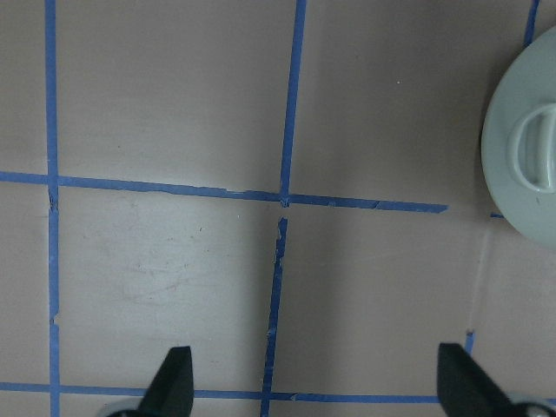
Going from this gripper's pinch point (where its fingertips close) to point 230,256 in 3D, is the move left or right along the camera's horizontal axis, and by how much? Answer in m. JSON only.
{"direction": "left", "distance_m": 0.067}

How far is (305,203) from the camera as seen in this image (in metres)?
0.438

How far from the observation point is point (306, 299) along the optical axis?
18.06 inches

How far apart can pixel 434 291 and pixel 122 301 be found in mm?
355

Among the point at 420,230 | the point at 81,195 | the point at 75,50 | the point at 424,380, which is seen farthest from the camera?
the point at 424,380

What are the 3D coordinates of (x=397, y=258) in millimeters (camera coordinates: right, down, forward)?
(133, 55, 458)

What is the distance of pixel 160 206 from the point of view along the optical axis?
42.7 centimetres

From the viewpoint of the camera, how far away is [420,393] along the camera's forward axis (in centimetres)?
49.3

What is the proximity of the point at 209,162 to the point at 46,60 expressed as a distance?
18.4 centimetres

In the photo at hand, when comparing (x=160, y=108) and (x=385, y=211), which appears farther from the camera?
(x=385, y=211)

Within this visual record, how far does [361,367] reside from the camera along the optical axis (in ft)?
1.576

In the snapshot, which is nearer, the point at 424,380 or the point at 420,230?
the point at 420,230

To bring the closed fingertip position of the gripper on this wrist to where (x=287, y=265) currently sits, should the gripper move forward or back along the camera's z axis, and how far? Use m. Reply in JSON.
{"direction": "forward", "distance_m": 0.289}

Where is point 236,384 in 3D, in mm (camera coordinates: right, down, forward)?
(-51, 204, 472)

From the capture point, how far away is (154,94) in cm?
40.5

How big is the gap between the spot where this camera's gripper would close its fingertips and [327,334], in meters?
0.323

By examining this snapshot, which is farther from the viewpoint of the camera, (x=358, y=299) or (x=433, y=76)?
(x=358, y=299)

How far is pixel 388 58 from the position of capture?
416 millimetres

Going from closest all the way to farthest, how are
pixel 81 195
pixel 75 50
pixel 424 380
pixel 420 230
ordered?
pixel 75 50 < pixel 81 195 < pixel 420 230 < pixel 424 380

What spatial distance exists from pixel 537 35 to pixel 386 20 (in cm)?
16.5

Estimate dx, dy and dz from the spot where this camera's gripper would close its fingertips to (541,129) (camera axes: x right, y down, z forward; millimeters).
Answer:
(198, -122, 164)

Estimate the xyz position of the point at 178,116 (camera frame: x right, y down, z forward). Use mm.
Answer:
(-104, -95, 411)

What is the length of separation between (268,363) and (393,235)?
0.206 m

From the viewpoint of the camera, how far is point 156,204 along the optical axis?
426 millimetres

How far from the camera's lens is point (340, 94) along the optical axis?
1.375ft

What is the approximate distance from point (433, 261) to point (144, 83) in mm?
368

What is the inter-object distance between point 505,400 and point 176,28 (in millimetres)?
401
